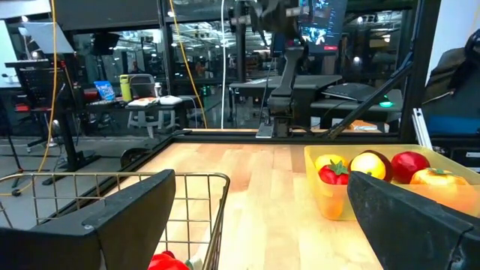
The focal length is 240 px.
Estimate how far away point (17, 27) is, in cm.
276.4
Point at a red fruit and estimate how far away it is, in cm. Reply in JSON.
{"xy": [409, 161], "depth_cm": 39.9}
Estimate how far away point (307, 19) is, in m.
0.521
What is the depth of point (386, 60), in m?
2.975
